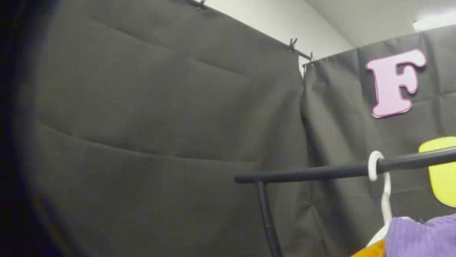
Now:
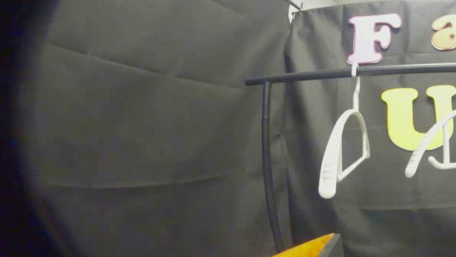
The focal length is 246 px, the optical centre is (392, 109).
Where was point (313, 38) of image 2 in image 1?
[329, 93]
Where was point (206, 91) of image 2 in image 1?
[213, 168]
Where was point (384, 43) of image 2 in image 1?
[411, 87]
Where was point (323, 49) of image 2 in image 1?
[343, 103]
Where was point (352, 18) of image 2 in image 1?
[369, 63]
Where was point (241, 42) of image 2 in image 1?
[247, 106]
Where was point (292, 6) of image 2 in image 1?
[301, 57]
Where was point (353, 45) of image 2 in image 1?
[376, 95]
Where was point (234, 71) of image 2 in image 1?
[244, 141]
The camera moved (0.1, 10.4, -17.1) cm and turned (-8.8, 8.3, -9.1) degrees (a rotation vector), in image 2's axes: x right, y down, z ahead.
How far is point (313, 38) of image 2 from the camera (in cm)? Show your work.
Match in image 1: (329, 93)
Lens distortion: too large to triangulate
Depth by eye ≈ 124.3 cm
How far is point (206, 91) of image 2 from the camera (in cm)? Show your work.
Match in image 1: (213, 168)
Lens distortion: too large to triangulate
Depth by eye ≈ 74.1 cm
